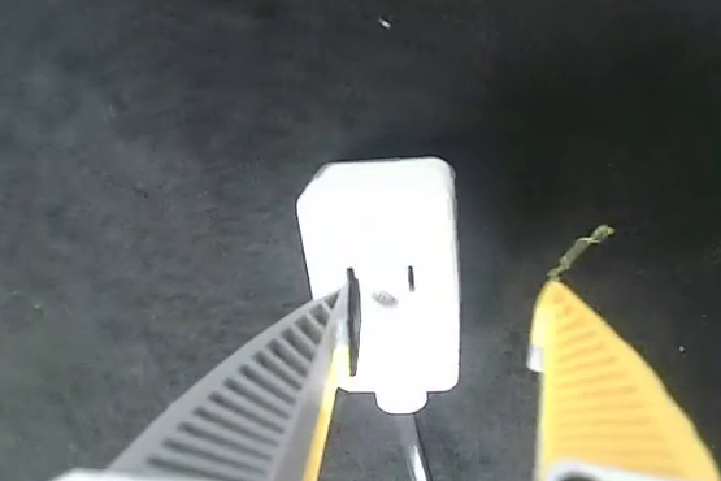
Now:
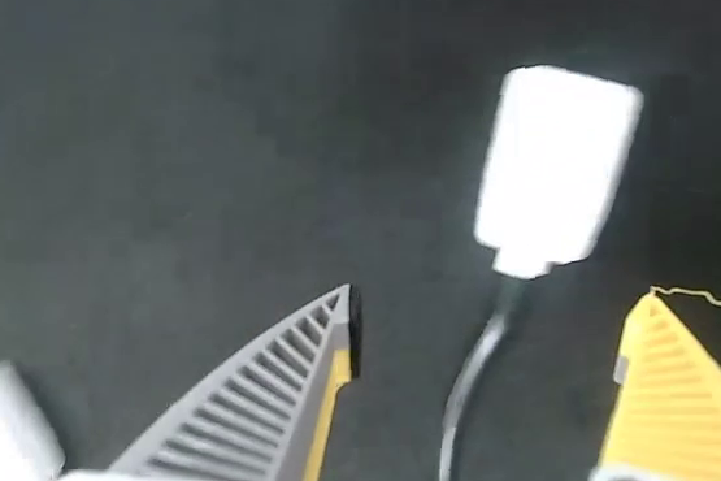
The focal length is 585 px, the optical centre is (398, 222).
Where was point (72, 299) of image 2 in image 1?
out of view
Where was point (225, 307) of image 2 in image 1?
[36, 317]
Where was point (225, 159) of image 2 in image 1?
out of view
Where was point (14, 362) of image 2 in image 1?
out of view
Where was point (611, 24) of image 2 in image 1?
out of view
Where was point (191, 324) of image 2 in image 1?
[10, 347]
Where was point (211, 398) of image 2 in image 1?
on the gripper
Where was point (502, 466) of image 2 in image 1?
hidden
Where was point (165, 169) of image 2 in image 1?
out of view
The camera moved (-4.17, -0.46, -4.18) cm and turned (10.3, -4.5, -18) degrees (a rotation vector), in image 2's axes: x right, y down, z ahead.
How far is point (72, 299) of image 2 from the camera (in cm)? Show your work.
In image 1: out of view, so can't triangulate
Depth ≈ 26.1 cm
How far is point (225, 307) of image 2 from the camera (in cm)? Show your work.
In image 1: (36, 317)
Lens distortion: small
Without the rotation = (36, 317) rotated by (-10.3, 4.5, 18) degrees = (60, 310)
Disparity in x = 60 − 225 = -165 px
Pixels from centre = 60 − 398 = -338 px
Depth = (focal length × move right − pixels from centre × move ahead) ÷ disparity = (585 × (-4.17) − (-338) × (-4.18)) ÷ (-165) = (-2439.45 − 1412.84) ÷ (-165) = -3852.29 ÷ (-165) = 23.3 cm
